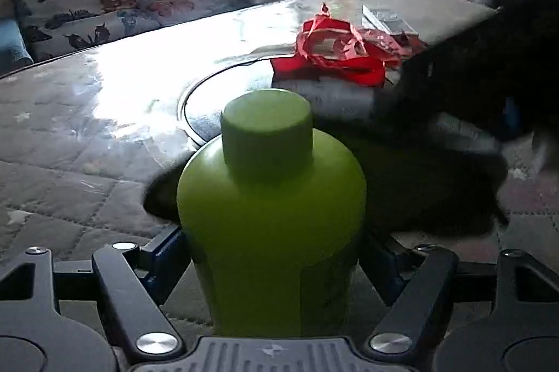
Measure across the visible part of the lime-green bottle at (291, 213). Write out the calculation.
Physical span ≈ 5.4 cm
Edge pixels: (178, 213), (364, 213)
Span in pixels = 364 − 178 = 186 px
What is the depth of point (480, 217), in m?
0.153
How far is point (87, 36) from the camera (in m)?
1.514
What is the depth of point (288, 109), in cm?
10.2
